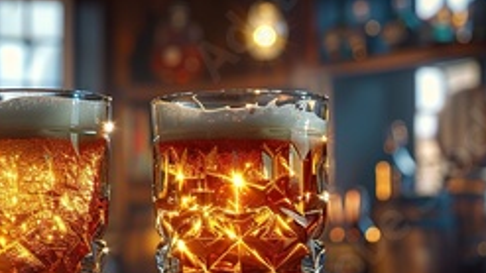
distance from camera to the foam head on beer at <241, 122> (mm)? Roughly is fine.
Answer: 884mm
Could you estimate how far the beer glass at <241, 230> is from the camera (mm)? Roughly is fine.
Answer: 884mm
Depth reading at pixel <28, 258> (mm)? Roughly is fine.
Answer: 888mm
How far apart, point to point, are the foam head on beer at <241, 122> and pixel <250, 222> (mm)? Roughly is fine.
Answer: 50mm
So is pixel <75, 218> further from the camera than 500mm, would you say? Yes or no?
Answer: Yes
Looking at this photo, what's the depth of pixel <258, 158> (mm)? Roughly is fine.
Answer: 882mm
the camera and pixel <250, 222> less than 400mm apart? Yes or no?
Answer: No
